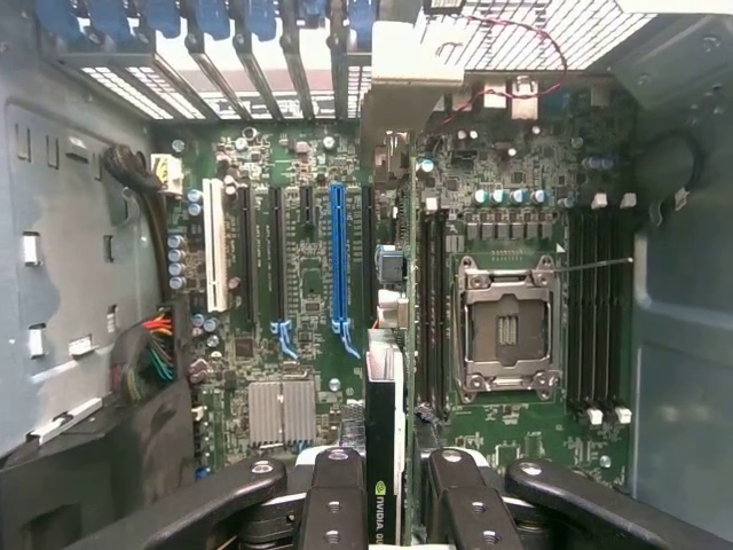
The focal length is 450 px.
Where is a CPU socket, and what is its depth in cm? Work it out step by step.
Position in the image: (502, 320)
Edges: (502, 270), (507, 389)
Span in the image = √((507 − 502)² + (389 − 270)²) = 119 px
Real span ≈ 8.3 cm
Depth = focal length × real span / span in the image = 450 × 8.3 / 119 = 31.4 cm
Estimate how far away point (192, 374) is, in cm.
30.0
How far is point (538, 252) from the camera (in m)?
0.31
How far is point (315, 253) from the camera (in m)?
0.31
